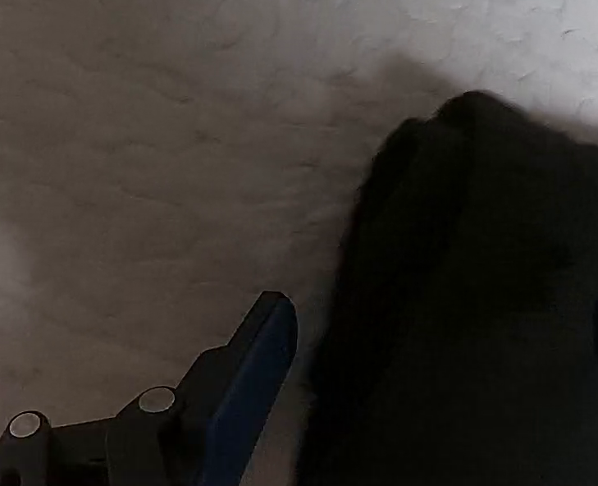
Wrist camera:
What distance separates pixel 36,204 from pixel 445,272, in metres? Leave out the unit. 0.133
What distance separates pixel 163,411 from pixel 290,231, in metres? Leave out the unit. 0.097
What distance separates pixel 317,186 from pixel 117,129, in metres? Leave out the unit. 0.069
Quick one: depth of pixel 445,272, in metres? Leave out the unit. 0.157
